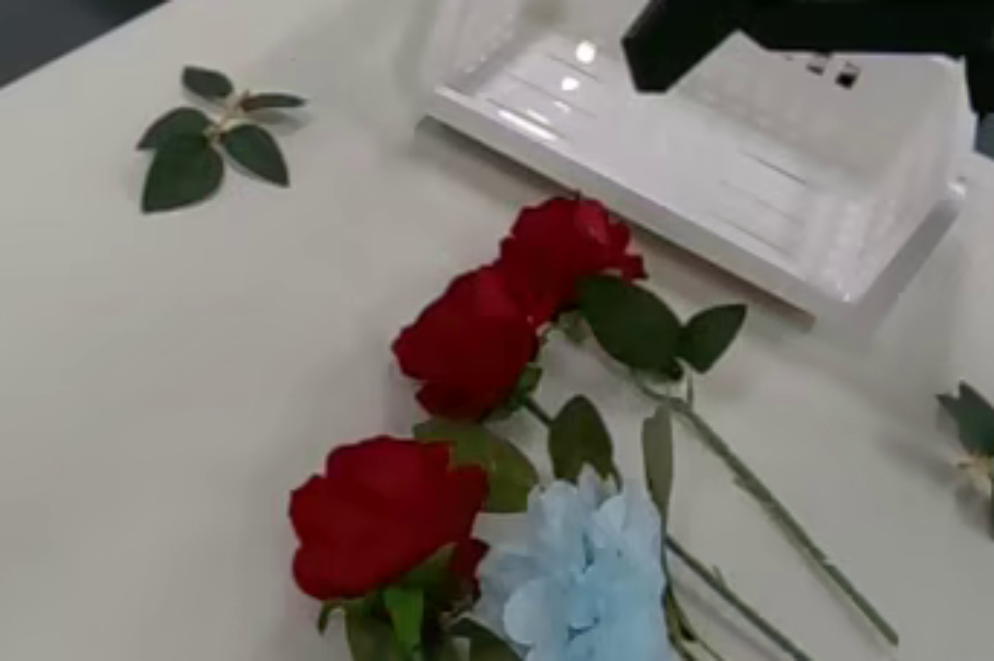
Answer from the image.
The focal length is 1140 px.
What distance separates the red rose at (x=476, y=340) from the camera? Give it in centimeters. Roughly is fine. It's roughly 58 centimeters from the lens.
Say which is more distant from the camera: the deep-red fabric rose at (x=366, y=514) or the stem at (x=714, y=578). That's the stem.
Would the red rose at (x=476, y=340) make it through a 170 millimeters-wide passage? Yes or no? yes
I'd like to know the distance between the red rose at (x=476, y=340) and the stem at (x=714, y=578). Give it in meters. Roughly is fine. Straight line: 0.17 meters.
